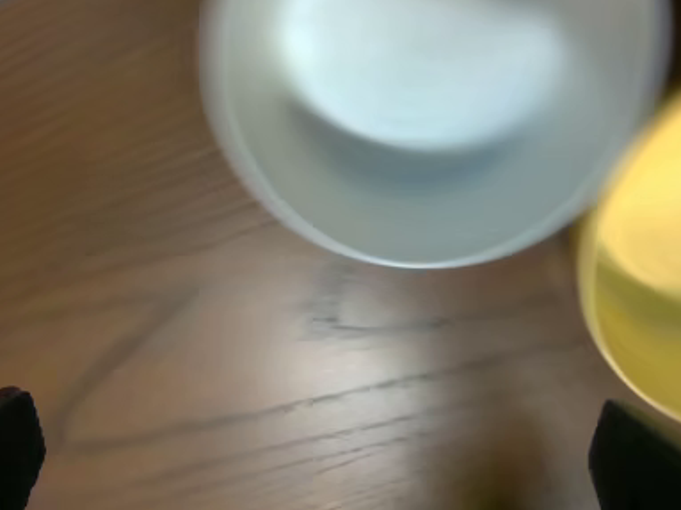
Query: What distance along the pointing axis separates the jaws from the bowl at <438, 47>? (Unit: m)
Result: 0.133 m forward.
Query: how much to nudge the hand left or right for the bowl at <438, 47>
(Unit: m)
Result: It comes to 0.044 m right.
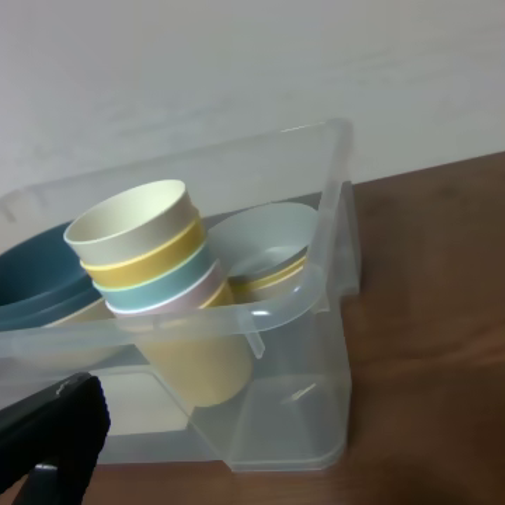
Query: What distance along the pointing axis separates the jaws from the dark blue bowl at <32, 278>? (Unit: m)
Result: 0.310 m forward.
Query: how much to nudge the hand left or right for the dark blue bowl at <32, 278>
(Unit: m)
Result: It comes to 0.275 m left.
